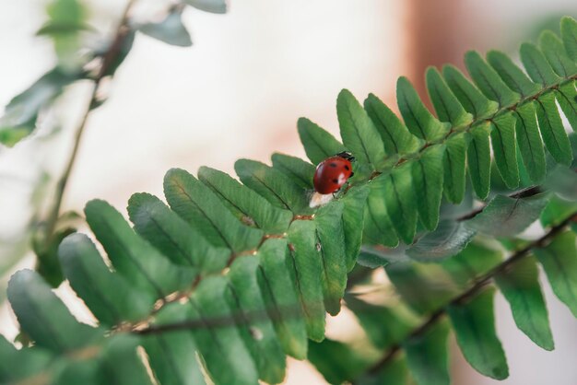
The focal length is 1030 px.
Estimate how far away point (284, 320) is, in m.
0.133
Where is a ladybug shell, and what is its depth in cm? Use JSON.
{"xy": [332, 174], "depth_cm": 15.7}
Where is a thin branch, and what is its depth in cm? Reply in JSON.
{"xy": [471, 291], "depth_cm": 17.9}
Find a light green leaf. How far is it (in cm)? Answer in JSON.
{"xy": [256, 320], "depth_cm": 13.1}
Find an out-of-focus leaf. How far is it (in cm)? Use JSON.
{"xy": [526, 301], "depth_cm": 16.9}
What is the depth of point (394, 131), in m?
0.158
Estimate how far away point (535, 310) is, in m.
0.167
